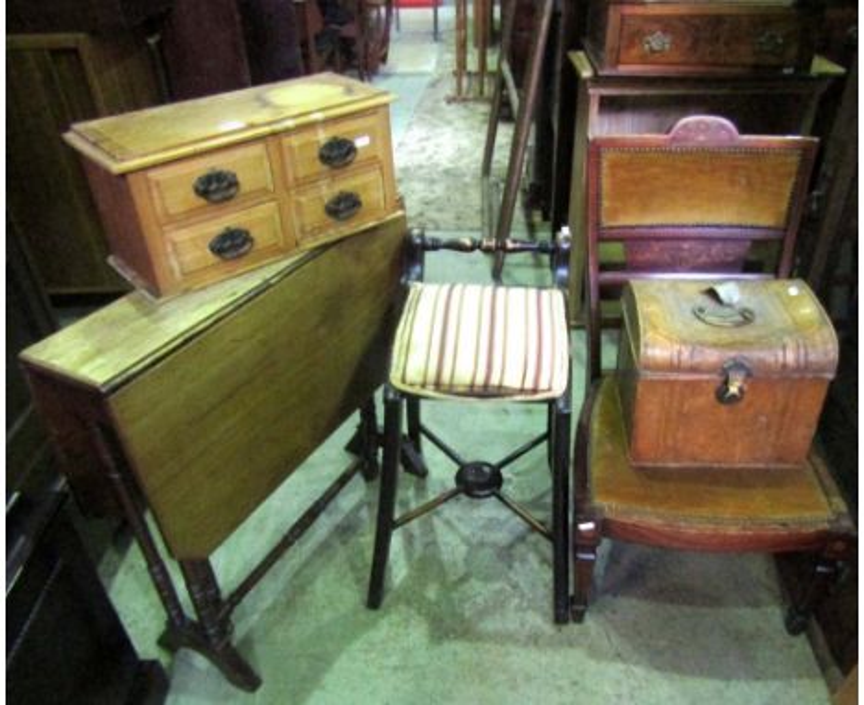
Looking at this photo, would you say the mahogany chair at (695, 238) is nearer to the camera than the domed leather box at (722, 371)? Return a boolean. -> false
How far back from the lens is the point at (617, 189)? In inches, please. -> around 67.4 inches
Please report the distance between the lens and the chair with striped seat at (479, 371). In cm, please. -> around 152.2 centimetres
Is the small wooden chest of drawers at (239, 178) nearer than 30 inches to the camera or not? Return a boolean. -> false
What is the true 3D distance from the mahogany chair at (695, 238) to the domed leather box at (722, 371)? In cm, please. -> around 32.7 centimetres
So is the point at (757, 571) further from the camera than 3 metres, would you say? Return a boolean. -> false
